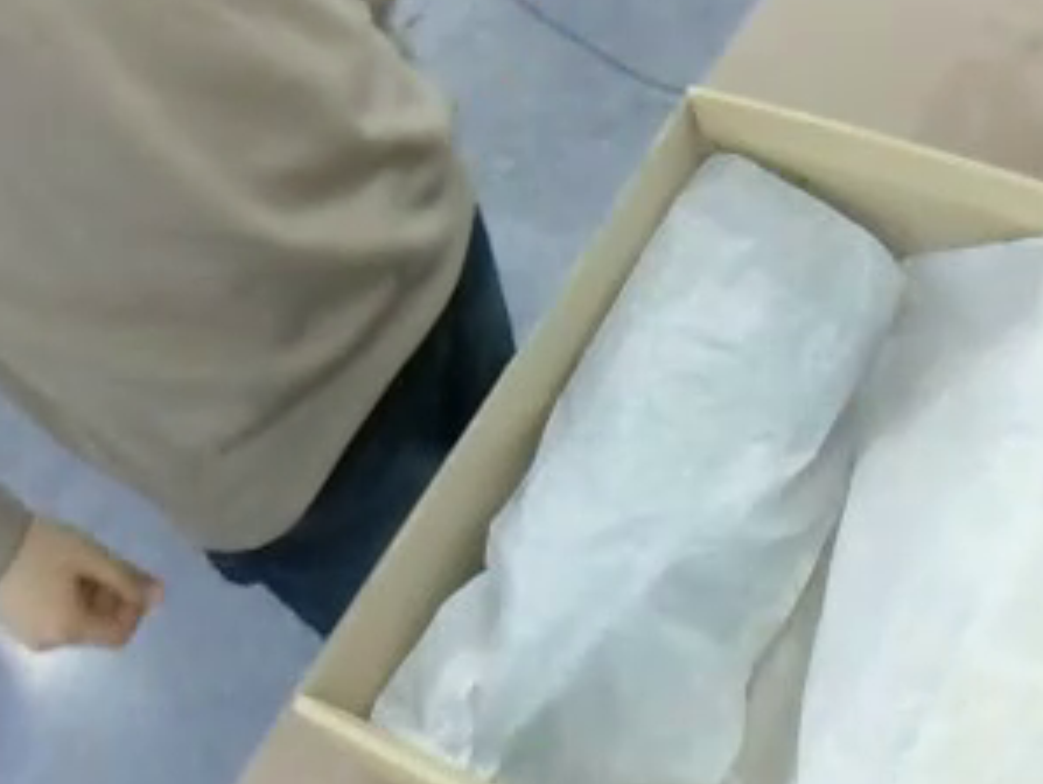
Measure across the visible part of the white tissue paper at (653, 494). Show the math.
Actual span ~ 12.6 cm
Endpoints: (546, 431), (804, 585)
Apparent span = sqrt((804 - 546)**2 + (585 - 431)**2) = 300 px
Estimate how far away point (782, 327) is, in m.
0.492
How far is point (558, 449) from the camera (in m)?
0.529
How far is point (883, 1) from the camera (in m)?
0.705
